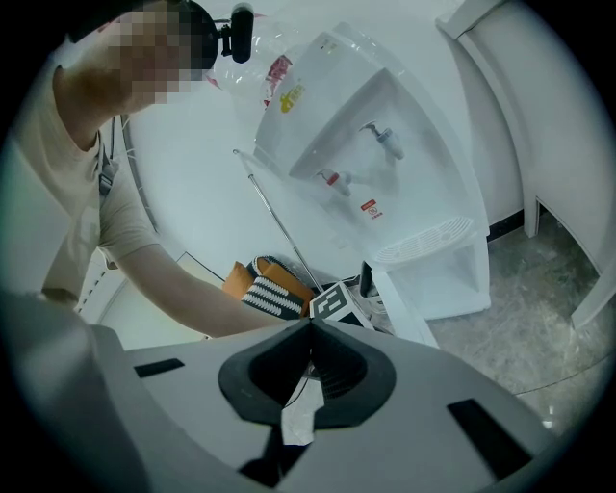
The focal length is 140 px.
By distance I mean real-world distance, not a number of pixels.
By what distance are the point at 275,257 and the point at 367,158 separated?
3.264 feet

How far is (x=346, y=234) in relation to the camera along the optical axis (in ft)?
1.14

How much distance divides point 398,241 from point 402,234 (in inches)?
0.84

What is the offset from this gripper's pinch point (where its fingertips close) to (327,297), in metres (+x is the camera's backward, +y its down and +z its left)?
(-0.102, 0.020, -0.032)

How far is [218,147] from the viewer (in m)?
0.60

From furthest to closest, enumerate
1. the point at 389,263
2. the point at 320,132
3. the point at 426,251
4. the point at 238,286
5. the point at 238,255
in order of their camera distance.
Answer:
1. the point at 238,255
2. the point at 238,286
3. the point at 389,263
4. the point at 426,251
5. the point at 320,132

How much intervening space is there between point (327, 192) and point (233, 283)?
107.3 cm

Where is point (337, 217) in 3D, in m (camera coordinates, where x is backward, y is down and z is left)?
(-0.328, -0.070, -0.061)

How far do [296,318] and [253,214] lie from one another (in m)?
0.70

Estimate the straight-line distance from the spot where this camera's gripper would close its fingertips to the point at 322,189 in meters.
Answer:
0.26

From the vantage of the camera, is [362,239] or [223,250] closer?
[362,239]

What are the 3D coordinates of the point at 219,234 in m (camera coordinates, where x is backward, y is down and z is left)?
(-1.232, -0.124, 0.851)

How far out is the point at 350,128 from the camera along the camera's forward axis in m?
0.19

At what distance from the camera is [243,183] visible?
2.359 ft

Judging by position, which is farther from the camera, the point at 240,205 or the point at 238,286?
the point at 238,286

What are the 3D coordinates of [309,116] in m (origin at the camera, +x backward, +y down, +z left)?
(-0.183, -0.208, 0.002)

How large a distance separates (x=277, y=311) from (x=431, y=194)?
0.89 m

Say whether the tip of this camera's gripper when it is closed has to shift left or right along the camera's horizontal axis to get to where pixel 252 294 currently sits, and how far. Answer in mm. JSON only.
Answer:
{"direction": "left", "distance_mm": 343}

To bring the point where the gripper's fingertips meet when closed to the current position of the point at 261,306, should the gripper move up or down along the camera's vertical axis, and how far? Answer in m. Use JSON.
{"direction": "down", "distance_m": 0.294}

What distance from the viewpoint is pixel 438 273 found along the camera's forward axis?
37.8cm

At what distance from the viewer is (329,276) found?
1042 mm

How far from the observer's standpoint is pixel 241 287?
3.269ft

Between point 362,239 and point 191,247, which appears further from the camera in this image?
point 191,247

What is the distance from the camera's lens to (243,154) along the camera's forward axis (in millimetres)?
591

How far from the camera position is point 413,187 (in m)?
0.23

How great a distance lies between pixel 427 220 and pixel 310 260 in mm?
784

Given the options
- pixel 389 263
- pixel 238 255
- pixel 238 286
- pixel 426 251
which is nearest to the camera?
pixel 426 251
